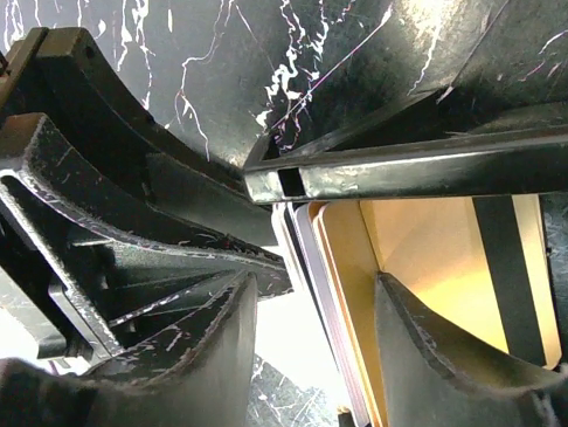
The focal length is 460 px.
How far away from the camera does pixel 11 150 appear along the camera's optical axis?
0.387ft

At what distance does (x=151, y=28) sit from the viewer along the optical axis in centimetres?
23.6

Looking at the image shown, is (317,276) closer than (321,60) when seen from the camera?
Yes

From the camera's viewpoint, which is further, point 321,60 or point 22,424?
point 321,60

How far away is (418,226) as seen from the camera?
138 mm

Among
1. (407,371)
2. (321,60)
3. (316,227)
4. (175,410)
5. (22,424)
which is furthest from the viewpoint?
(321,60)

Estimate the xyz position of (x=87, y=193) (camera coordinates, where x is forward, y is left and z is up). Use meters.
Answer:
(0.134, 0.055, 0.006)

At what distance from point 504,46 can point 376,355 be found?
10.4 centimetres

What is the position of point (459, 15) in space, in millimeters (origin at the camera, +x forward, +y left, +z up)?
(140, -55, 62)

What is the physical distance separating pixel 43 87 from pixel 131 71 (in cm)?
11.4

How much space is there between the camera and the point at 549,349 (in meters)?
0.158

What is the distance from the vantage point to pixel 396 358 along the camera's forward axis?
103 millimetres

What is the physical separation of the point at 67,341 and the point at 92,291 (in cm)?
2.7

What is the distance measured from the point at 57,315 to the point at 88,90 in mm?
78

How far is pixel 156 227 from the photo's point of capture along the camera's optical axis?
154 mm

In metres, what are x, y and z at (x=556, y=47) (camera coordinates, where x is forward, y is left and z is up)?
(0.126, -0.079, 0.048)

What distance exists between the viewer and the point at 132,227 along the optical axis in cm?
14.5

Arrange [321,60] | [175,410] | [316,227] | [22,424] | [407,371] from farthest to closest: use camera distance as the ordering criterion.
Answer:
1. [321,60]
2. [316,227]
3. [407,371]
4. [175,410]
5. [22,424]

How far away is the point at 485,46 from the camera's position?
139 mm

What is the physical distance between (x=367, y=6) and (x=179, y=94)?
0.119m

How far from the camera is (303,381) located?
0.925 feet

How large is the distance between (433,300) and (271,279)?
0.217 ft
